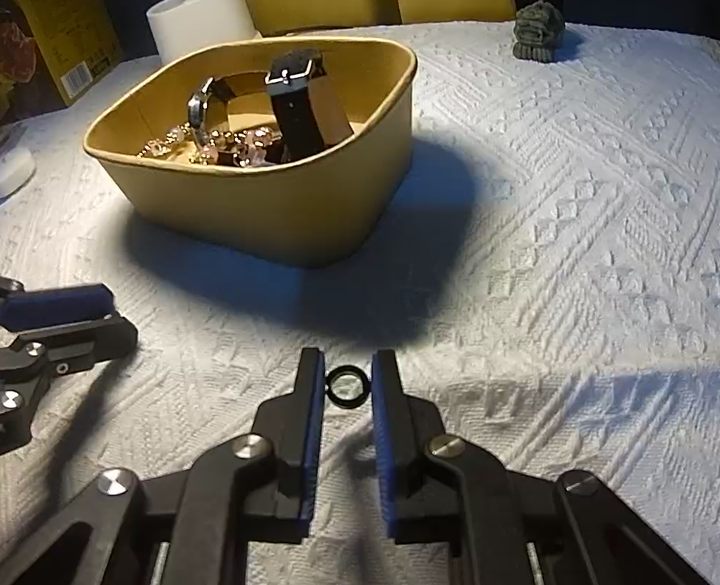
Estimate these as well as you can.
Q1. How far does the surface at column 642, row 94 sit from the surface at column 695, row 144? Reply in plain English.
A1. It's about 58 mm.

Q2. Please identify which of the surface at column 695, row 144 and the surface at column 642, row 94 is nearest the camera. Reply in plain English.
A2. Closer: the surface at column 695, row 144

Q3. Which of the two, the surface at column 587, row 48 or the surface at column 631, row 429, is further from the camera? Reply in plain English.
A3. It's the surface at column 587, row 48.

